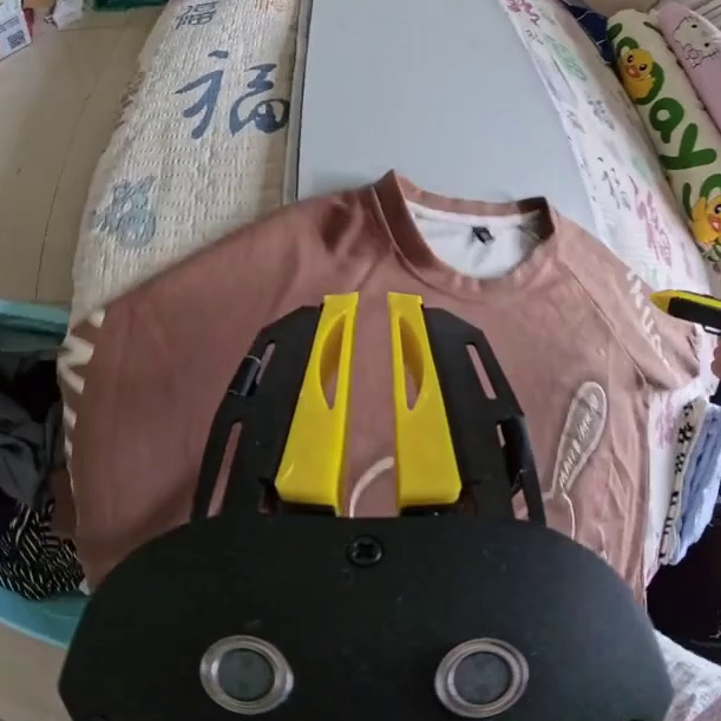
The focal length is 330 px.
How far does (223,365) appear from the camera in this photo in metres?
0.244

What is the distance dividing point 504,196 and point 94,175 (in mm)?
473

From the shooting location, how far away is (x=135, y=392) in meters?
0.224

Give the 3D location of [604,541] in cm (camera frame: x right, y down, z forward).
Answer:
(35.9, 29.6, 39.1)

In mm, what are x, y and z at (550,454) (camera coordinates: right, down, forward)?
(215, 117, 344)

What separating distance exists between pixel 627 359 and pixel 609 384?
0.091 m

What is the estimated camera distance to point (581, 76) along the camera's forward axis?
0.594 m

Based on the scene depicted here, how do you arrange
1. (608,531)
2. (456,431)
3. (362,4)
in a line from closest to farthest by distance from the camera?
1. (456,431)
2. (362,4)
3. (608,531)

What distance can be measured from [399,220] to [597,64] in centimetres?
135.1

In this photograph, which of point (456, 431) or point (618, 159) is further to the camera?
point (618, 159)

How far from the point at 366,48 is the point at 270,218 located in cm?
28.4

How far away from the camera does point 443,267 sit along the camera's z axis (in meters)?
0.297

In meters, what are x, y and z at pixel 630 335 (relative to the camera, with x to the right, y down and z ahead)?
(0.475, -0.020, 0.469)

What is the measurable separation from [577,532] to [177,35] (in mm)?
811

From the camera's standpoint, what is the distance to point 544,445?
340mm

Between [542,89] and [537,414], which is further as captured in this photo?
[542,89]

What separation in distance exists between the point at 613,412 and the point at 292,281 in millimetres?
473

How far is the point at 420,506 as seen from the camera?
0.068 meters

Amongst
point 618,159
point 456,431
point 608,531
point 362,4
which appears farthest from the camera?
point 618,159

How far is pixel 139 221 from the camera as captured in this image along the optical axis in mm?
232

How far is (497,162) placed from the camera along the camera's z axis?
1.189ft

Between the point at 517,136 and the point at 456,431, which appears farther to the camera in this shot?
the point at 517,136

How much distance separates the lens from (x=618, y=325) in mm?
448
